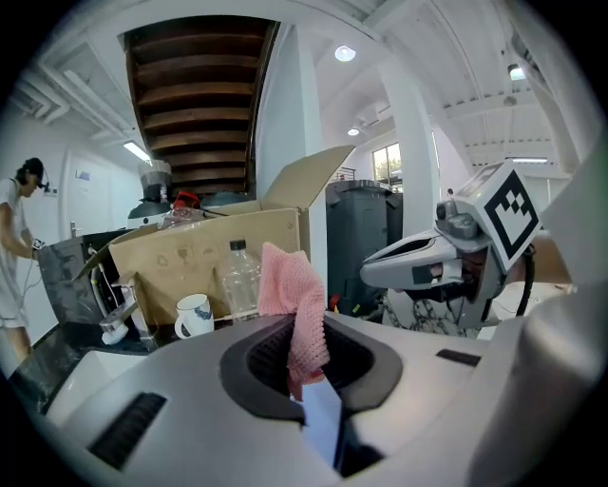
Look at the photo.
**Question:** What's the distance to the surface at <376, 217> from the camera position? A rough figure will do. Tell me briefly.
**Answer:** About 92 centimetres.

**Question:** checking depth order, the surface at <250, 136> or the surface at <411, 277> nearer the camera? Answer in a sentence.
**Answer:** The surface at <411, 277> sits closer.

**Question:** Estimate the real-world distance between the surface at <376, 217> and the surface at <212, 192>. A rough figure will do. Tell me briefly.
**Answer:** ~228 centimetres

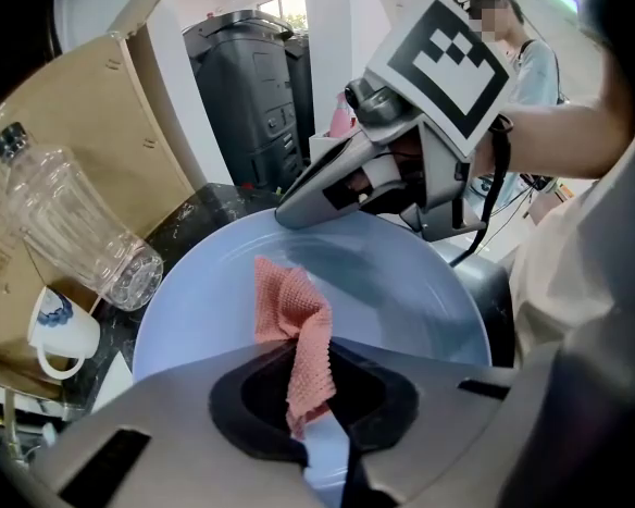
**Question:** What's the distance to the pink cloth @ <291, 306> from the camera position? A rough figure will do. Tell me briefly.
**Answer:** About 11 centimetres.

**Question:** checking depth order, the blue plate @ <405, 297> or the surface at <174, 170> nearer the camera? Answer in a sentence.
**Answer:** The blue plate @ <405, 297> sits closer.

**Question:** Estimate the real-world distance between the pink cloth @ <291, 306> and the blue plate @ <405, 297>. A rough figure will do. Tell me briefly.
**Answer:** ~9 centimetres

